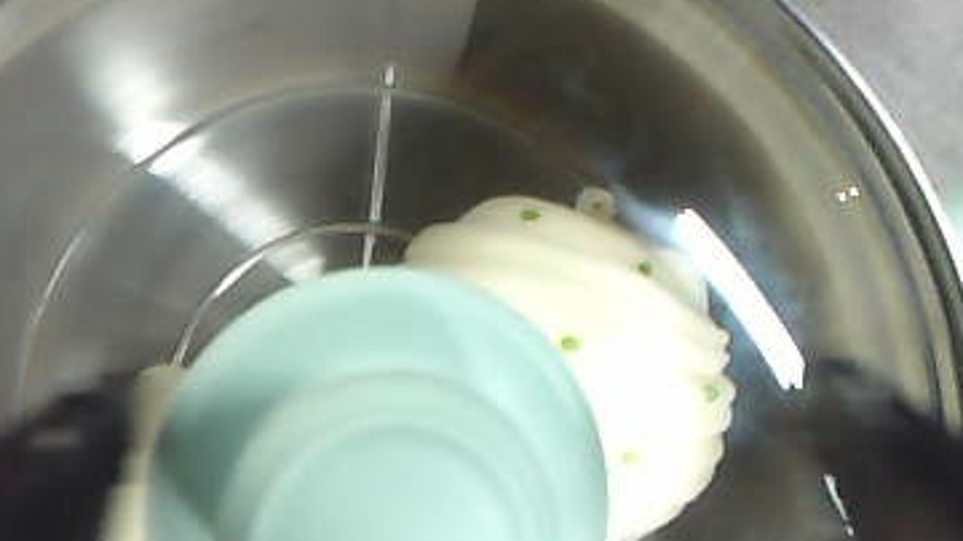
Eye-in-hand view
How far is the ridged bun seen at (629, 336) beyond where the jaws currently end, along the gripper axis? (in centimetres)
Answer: 4.0 cm
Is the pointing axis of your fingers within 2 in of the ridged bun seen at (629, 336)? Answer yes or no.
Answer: Yes
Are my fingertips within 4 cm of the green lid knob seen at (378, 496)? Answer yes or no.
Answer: Yes
